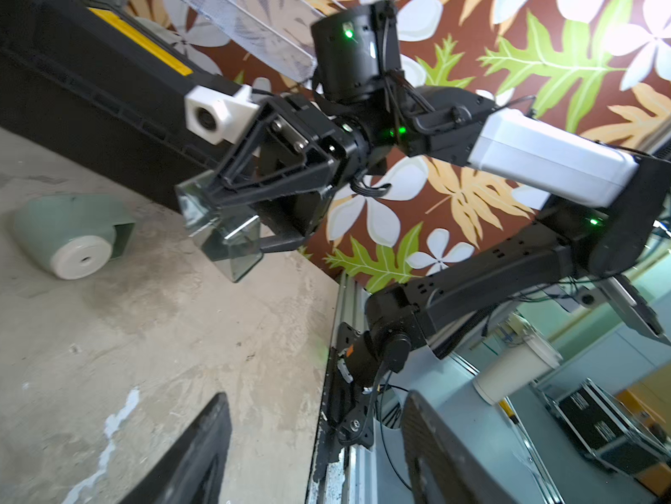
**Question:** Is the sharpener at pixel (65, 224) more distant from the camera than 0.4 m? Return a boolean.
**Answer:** false

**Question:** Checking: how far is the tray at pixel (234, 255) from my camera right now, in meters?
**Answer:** 0.196 m

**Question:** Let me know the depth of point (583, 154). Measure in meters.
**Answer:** 0.288 m

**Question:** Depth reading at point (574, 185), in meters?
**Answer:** 0.303 m

